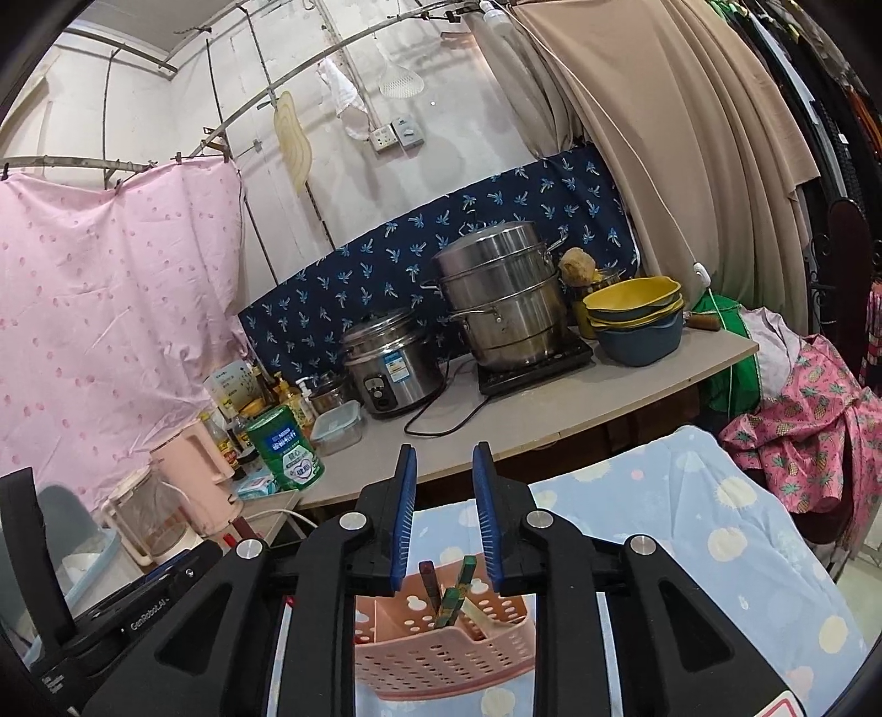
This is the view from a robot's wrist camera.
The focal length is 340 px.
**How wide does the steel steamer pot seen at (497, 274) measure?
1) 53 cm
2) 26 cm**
2

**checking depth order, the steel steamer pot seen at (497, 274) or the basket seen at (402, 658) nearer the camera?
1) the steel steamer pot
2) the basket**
2

